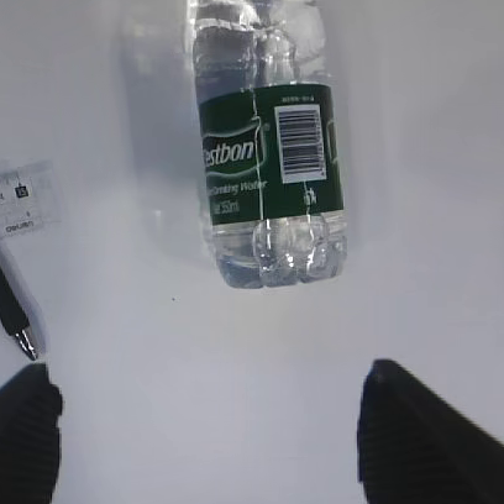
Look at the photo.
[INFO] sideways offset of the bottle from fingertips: right: 2.6 cm
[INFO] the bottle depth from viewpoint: 24.6 cm
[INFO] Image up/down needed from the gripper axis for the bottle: up
